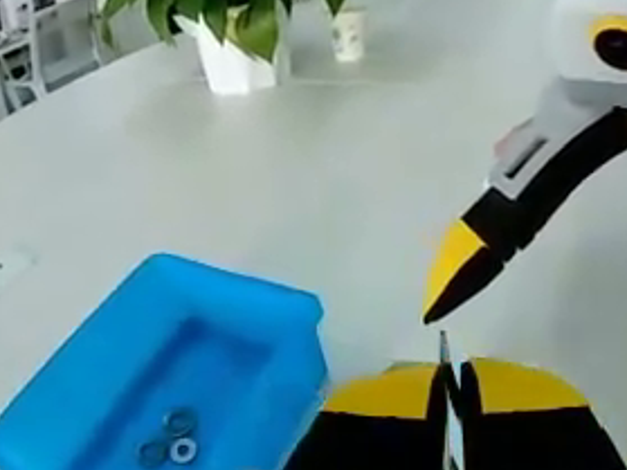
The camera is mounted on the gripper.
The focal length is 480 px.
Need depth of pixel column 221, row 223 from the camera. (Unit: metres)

0.397

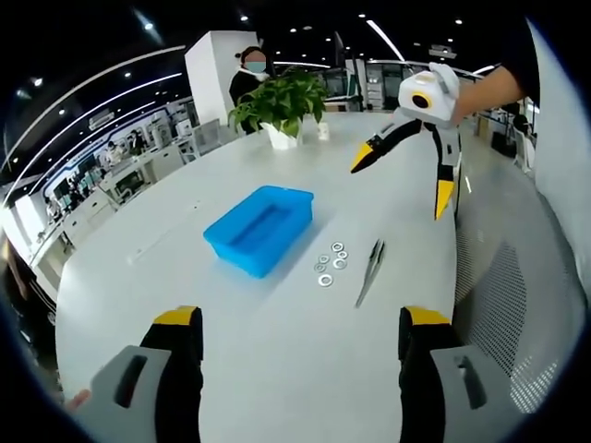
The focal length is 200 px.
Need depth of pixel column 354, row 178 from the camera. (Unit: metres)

0.470

